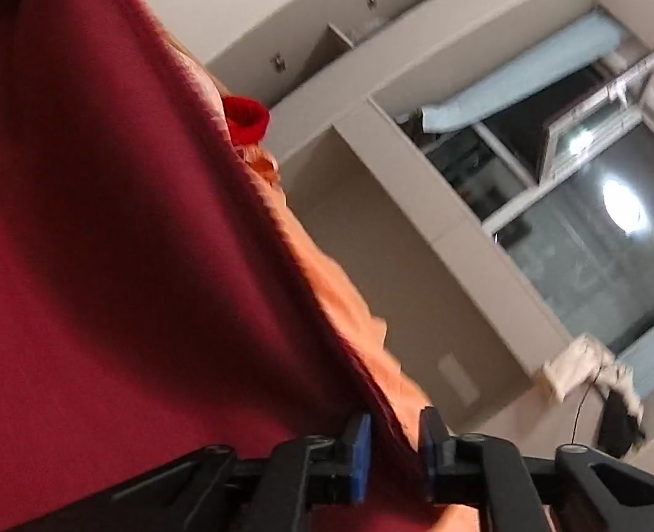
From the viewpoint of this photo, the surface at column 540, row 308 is 157.7 cm away.
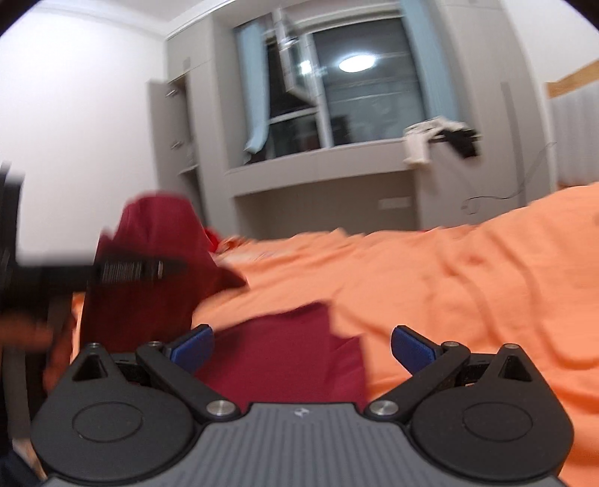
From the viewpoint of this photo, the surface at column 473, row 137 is 139.9 cm away.
